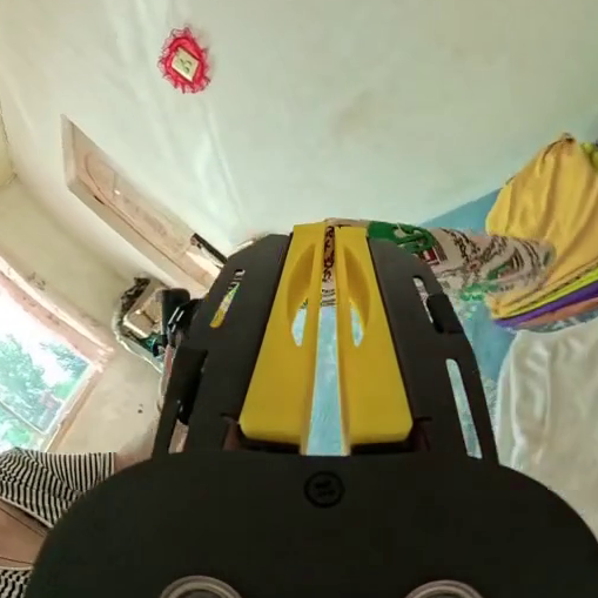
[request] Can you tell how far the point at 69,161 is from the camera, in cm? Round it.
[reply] approximately 256 cm
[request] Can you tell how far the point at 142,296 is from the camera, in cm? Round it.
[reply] approximately 351 cm
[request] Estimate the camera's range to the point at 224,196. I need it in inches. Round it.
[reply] approximately 74 in
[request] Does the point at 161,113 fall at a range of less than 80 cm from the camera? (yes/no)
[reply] no
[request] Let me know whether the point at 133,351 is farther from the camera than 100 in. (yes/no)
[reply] yes
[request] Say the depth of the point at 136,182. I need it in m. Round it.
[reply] approximately 2.31 m
